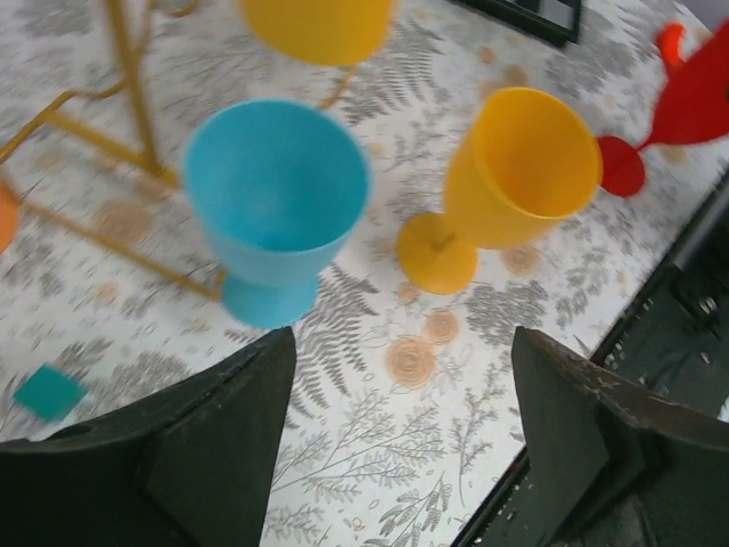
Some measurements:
Query: What is the depth gap between the gripper fingertips and the blue bowl near (276, 162), along the approach direction only?
Result: 5.5 in
Query: Must the end effector translate rightward to align with the blue bowl near (276, 162)? Return a boolean.
Result: false
Query: From the camera, how far is the small teal cube near (51, 392)?
Result: 11.4 in
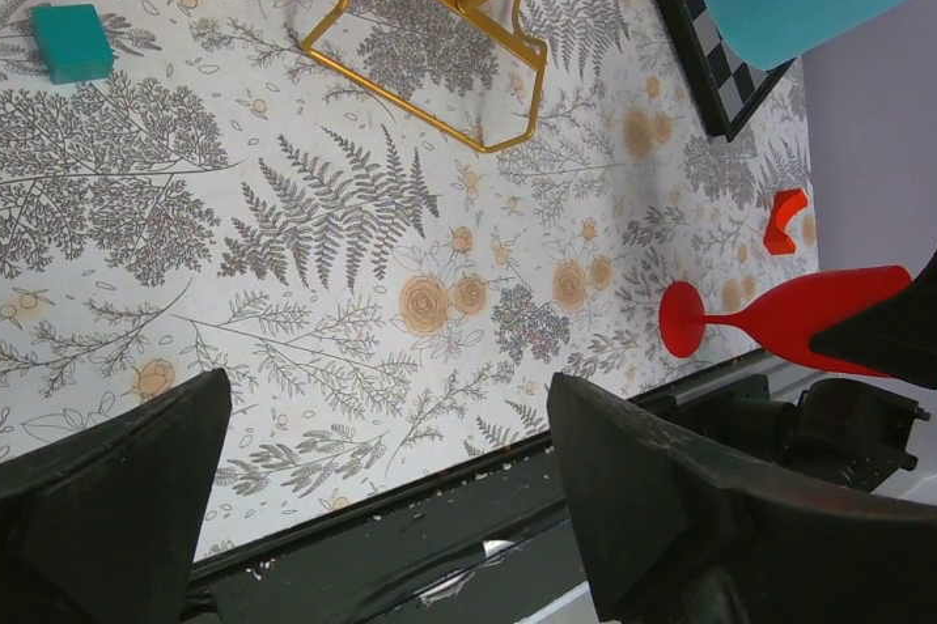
Query: What is the depth gap between the gripper fingertips and the small green block near (70, 34), along the approach direction only?
Result: 6.8 in
Query: Must the end effector translate rightward to align with the small green block near (70, 34)? Return a boolean.
Result: false
